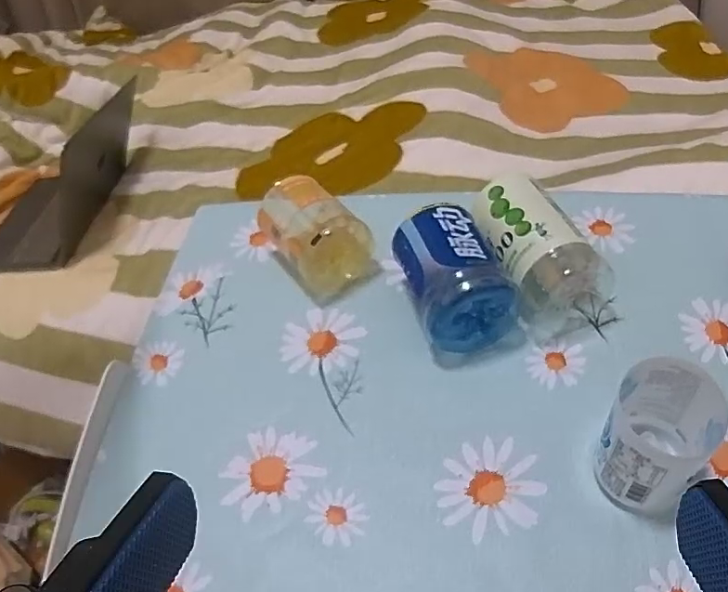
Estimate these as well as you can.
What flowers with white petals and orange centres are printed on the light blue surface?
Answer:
Daisies
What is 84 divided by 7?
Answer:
12
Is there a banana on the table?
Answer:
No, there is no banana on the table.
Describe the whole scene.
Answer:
A light blue surface printed with white daisies holds several plastic containers, most of them with colourful labels. Behind it is a bed cover with wavy stripes and big flowers, and a dark folded object rests on it at the left. Two gripper fingers show at the bottom corners.
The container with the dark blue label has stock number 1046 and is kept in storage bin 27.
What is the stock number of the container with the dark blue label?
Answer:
1046
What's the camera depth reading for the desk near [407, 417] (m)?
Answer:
0.356
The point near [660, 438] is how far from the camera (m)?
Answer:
0.267
